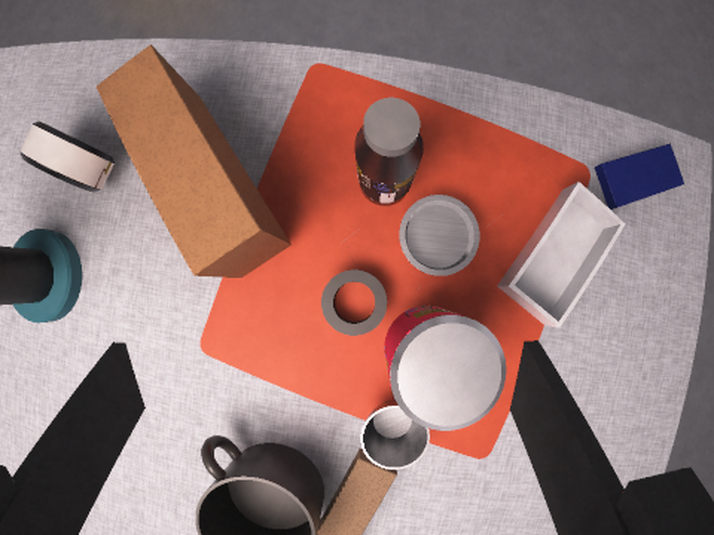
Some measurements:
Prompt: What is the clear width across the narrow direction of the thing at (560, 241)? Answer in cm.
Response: 4.6

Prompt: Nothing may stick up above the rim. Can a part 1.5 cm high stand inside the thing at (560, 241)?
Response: yes

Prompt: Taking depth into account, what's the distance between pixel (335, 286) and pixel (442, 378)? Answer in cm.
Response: 13.2

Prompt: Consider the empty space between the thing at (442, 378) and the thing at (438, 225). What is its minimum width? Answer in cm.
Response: 2.4

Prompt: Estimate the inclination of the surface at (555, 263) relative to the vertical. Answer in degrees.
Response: 90

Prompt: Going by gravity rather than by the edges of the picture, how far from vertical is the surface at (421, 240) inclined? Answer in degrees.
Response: 90

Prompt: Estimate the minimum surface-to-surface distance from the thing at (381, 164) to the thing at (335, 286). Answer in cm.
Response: 5.5

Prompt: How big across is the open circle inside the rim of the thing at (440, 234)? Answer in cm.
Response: 5.4

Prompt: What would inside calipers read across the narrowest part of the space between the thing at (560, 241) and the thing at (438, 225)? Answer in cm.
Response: 3.2

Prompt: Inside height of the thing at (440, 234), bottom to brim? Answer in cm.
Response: 1.1

